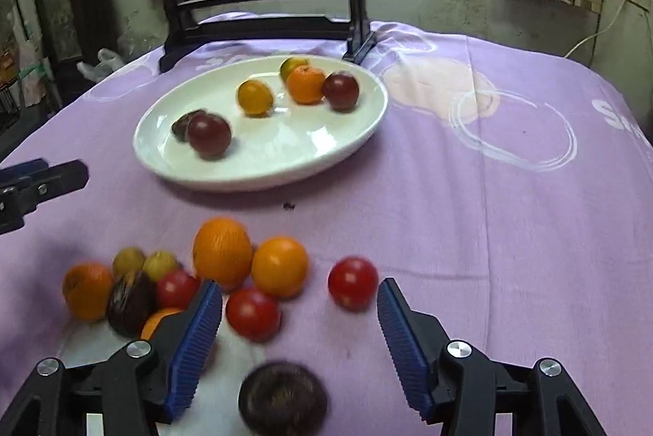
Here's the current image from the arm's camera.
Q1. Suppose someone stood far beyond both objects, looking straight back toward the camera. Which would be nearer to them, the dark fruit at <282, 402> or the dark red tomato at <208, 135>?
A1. the dark red tomato

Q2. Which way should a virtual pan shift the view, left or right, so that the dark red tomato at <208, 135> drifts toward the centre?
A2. left

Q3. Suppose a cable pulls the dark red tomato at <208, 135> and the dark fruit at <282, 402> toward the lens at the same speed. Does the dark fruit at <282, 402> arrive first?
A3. yes

